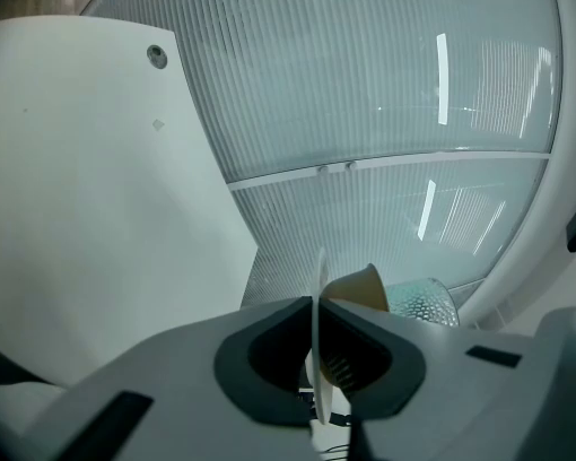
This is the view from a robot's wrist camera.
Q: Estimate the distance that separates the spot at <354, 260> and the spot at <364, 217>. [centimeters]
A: approximately 27.9 cm
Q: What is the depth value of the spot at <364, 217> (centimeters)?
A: approximately 66.5 cm
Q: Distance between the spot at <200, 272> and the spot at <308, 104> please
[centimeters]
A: approximately 54.9 cm
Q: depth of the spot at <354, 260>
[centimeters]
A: approximately 84.2 cm
